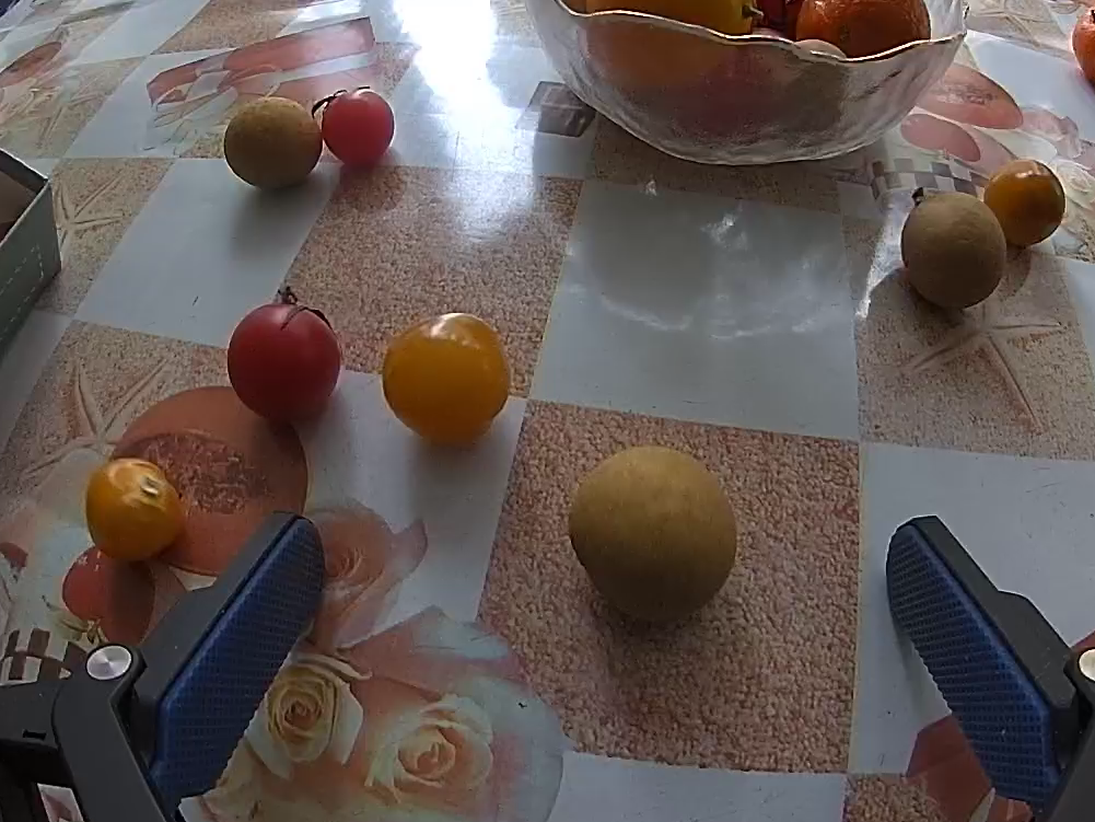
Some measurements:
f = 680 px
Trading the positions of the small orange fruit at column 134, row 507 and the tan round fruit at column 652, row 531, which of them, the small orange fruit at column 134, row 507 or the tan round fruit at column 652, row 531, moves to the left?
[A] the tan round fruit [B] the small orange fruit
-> [A] the tan round fruit
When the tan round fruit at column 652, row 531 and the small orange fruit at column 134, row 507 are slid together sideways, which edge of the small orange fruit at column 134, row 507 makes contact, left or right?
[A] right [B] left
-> [A] right
